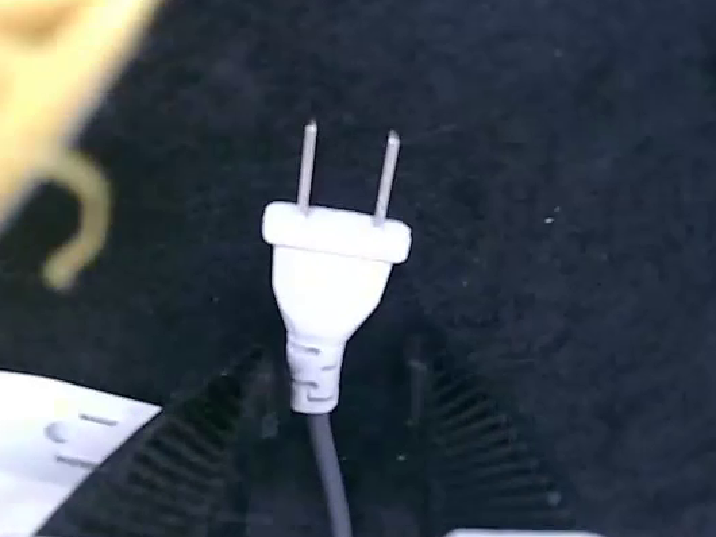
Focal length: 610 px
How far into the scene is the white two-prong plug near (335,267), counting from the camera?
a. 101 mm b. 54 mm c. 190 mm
a.

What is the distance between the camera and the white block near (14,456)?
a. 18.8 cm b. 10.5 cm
b.

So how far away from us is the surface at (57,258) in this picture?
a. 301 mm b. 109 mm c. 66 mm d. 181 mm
b.

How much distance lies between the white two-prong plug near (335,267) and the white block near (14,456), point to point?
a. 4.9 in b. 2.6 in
b.

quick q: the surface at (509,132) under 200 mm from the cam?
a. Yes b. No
a.

